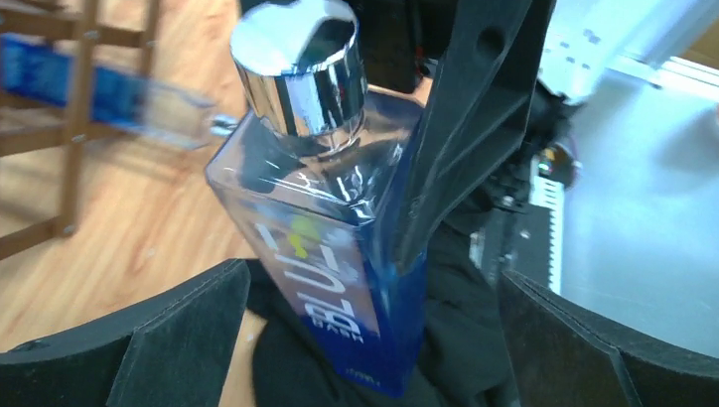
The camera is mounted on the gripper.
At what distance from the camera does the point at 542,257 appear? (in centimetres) 55.2 centimetres, roughly.
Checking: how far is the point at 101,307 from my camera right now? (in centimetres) Depth: 45.6 centimetres.
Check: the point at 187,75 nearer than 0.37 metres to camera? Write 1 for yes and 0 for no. 0
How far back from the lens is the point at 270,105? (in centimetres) Approximately 11.3 centimetres.
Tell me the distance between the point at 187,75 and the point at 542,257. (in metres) Best guess: 0.549 metres.
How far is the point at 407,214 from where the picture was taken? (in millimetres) Somewhere near 144 millimetres.
